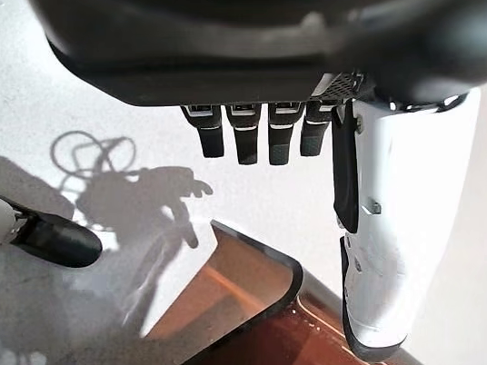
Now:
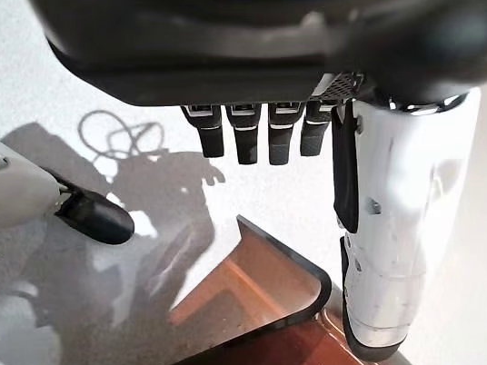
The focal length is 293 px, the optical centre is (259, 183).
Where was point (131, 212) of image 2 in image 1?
[96, 230]
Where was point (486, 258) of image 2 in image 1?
[457, 232]
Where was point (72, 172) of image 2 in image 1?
[26, 196]
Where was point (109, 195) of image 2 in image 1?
[73, 216]
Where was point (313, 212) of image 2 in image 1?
[287, 209]
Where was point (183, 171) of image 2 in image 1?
[148, 182]
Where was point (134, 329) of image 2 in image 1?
[113, 353]
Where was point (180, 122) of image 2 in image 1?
[139, 132]
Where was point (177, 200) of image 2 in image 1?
[147, 213]
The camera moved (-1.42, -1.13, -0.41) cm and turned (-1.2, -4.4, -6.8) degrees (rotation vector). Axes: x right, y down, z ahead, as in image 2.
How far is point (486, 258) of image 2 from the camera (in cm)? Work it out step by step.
Match in image 1: (457, 232)
Lens distortion: small
Corrected for the turn = (457, 232) rotated by (1.2, 4.4, 6.8) degrees = (483, 254)
Parallax in y = 254 - 258 = -4 px, too small to triangulate
Depth ≈ 86.3 cm
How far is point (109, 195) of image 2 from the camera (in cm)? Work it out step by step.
Match in image 1: (73, 216)
Lens distortion: small
Corrected for the turn = (73, 216) rotated by (1.2, 4.4, 6.8) degrees = (101, 189)
Parallax in x = 101 - 109 = -8 px, too small to triangulate
Depth ≈ 48.3 cm
